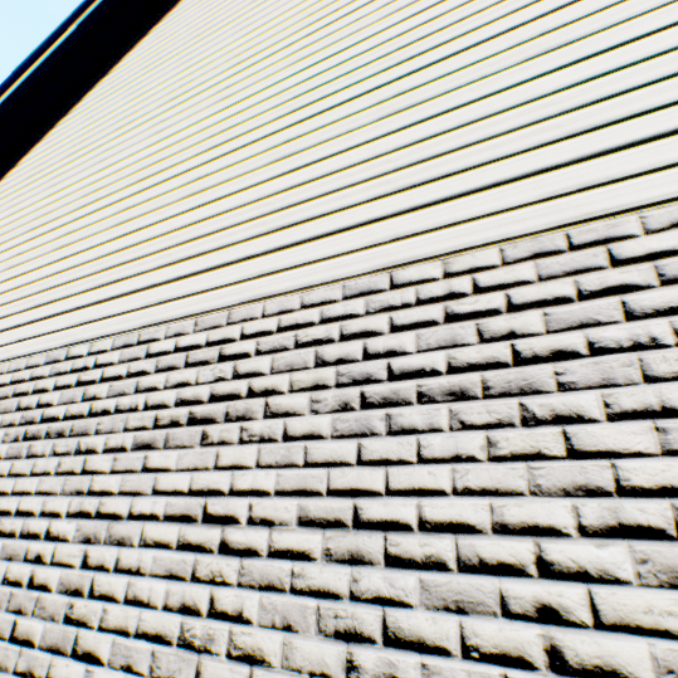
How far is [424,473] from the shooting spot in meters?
1.47

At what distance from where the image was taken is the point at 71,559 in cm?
214

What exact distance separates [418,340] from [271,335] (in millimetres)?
832

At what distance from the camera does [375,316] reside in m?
1.90

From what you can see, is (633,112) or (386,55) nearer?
(633,112)

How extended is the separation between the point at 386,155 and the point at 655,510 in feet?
6.97

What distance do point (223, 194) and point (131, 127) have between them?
7.92 ft

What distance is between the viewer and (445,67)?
249 cm

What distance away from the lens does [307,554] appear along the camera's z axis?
1.55 meters

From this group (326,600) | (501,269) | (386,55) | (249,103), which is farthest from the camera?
(249,103)

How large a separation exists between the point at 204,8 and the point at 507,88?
16.1 feet

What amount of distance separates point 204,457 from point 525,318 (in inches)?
63.7

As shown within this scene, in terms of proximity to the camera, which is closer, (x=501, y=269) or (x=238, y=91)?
(x=501, y=269)

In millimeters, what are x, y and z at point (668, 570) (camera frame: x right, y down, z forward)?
(911, 640, 1042)

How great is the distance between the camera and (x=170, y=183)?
355 cm

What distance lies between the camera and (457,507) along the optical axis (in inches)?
53.8

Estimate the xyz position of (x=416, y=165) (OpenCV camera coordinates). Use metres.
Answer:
(0.43, -0.95, 2.23)

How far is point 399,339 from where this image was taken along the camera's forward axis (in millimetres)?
1787

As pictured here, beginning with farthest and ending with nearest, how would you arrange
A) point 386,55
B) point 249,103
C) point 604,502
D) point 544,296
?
point 249,103
point 386,55
point 544,296
point 604,502

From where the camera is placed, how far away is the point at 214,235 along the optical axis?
287 centimetres

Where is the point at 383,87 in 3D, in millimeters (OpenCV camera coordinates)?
(299, -1658, 2712)

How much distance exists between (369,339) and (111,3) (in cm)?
673
